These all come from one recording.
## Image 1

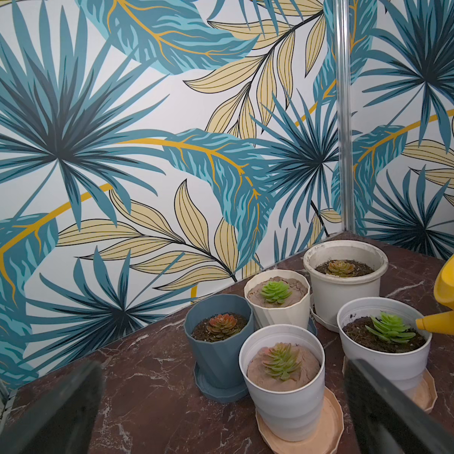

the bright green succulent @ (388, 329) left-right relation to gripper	right
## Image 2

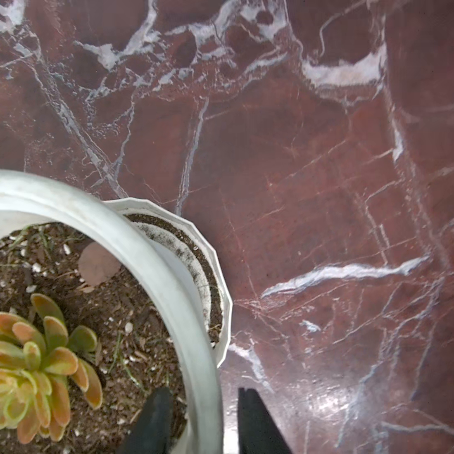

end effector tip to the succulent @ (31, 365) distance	7.7 centimeters
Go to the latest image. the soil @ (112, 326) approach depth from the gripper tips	4.0 centimeters
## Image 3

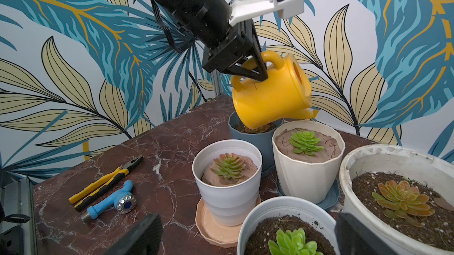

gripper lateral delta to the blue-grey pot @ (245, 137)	0.8 centimeters to the left
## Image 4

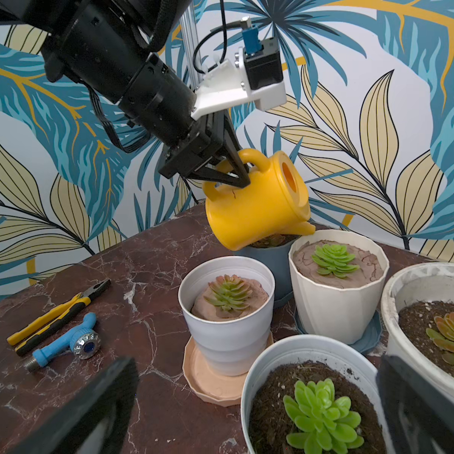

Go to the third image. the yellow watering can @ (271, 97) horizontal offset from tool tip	3.6 centimeters to the right
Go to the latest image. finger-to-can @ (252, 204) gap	23.8 centimeters
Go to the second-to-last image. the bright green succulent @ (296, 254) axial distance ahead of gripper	5.8 centimeters
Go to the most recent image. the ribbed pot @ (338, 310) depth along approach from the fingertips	18.5 centimeters
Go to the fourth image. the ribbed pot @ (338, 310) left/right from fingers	10.5 centimeters to the right
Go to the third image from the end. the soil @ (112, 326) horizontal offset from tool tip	4.4 centimeters to the left
